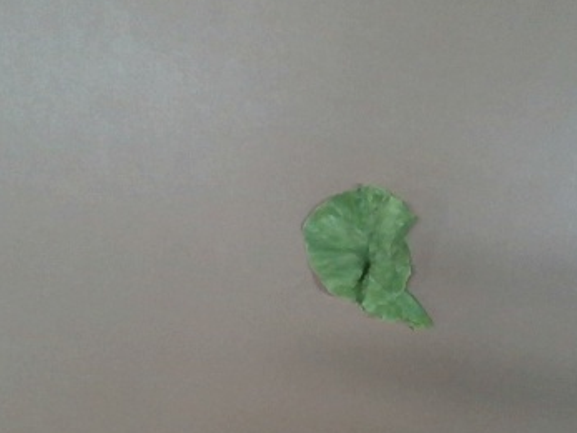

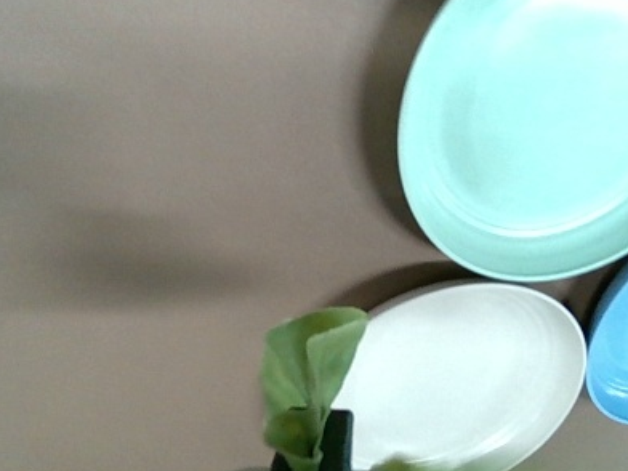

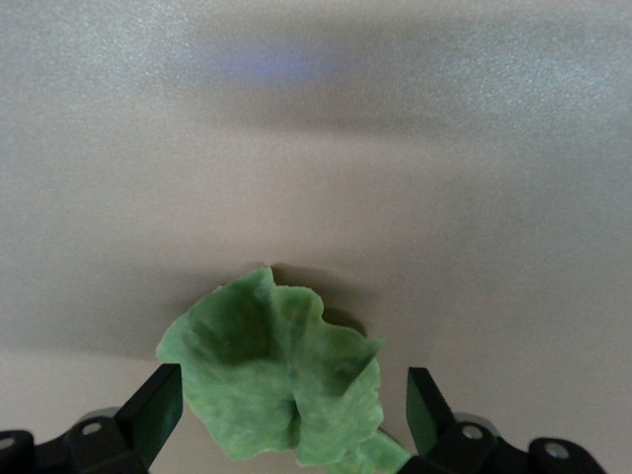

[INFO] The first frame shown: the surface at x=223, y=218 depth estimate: 0.60 meters
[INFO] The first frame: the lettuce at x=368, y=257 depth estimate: 0.59 meters
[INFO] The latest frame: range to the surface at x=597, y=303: 0.17 meters
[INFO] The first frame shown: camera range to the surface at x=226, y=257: 0.60 meters
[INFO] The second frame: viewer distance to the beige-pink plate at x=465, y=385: 0.41 meters
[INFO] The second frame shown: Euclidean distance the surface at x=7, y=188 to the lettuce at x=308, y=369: 0.20 meters
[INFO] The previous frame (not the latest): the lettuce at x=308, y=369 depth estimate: 0.14 meters
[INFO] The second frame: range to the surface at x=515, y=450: 0.44 meters
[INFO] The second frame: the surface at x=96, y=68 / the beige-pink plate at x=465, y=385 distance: 0.29 meters
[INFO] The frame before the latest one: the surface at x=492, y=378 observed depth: 0.41 meters
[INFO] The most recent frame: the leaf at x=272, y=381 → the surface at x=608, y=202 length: 0.15 meters
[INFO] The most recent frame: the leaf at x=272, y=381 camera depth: 0.16 meters
